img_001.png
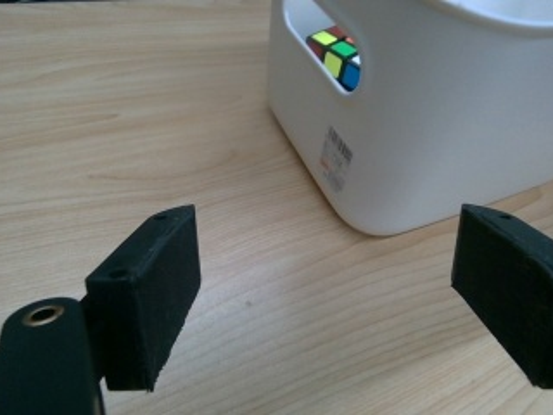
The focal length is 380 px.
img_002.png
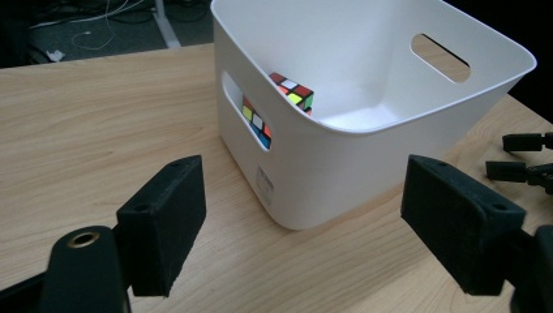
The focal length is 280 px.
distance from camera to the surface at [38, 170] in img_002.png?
10.6 inches

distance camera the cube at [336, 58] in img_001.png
10.3 inches

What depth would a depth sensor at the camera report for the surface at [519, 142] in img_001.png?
7.7 inches

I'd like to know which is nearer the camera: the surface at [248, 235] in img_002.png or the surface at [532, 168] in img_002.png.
the surface at [248, 235] in img_002.png

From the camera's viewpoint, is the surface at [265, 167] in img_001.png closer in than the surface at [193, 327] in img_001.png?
nope

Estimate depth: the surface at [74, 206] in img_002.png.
10.0 inches

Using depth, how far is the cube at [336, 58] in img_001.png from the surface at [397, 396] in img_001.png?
8.5 inches

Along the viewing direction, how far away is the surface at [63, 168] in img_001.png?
9.8 inches

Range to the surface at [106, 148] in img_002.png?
11.8 inches

